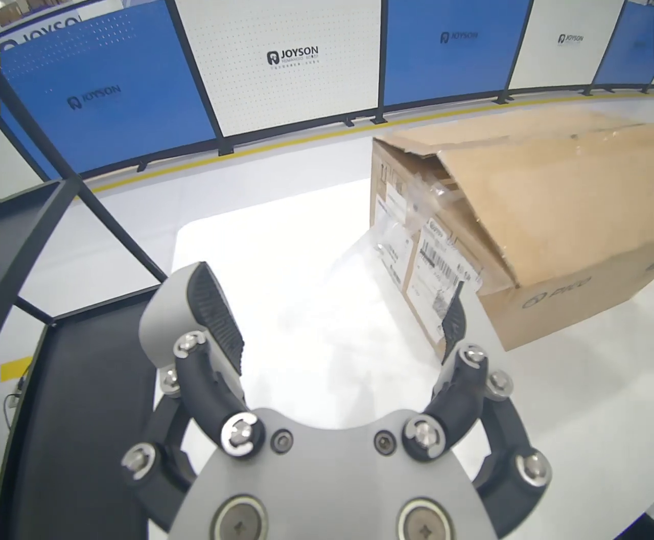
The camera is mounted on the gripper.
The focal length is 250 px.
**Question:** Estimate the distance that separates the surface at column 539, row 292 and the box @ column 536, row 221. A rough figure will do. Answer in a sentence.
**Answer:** The estimated distance from the box @ column 536, row 221 to the surface at column 539, row 292 is 5 cm.

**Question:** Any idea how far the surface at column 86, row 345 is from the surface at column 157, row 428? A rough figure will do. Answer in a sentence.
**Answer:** The estimated distance from the surface at column 157, row 428 to the surface at column 86, row 345 is 76 cm.

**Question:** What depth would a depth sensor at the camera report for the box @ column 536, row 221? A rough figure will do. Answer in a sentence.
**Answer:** The box @ column 536, row 221 sits 17 cm from the camera.

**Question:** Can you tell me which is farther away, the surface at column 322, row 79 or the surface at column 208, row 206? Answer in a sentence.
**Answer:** Checking the surface at column 322, row 79 against the surface at column 208, row 206, the farther from the camera turns out to be the surface at column 322, row 79.

